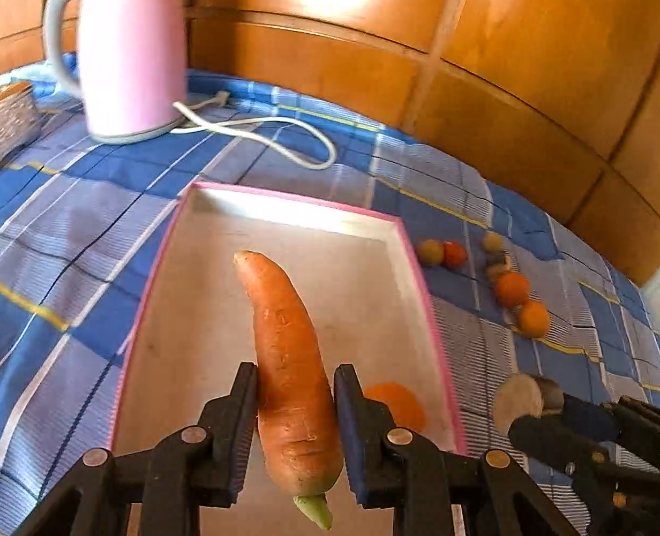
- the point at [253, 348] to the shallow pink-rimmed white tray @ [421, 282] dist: 133 millimeters
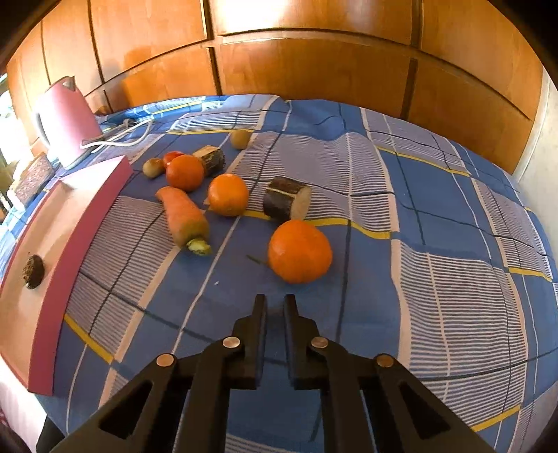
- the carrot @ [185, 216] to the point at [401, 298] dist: 161 millimeters
